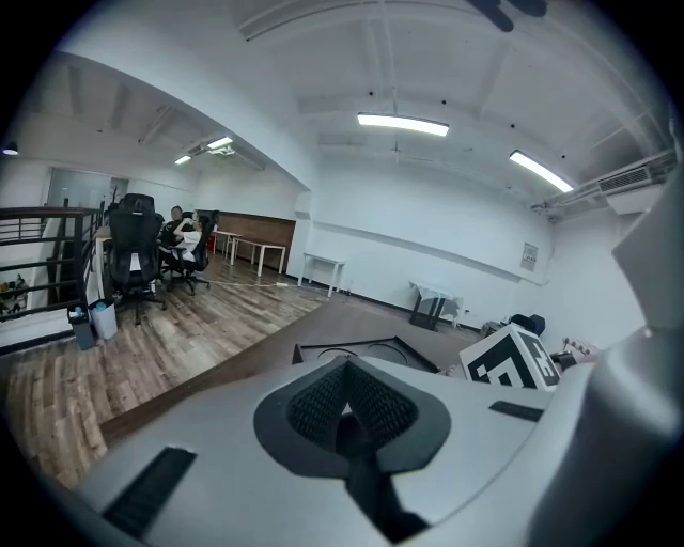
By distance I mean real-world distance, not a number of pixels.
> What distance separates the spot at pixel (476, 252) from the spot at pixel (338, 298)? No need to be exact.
3.2 m
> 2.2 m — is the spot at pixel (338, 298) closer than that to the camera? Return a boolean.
false
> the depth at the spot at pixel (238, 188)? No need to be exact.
4.5 m
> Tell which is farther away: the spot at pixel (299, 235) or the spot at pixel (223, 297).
the spot at pixel (299, 235)
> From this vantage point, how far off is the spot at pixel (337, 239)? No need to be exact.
3.9 m
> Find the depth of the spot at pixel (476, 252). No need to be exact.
3.0 m
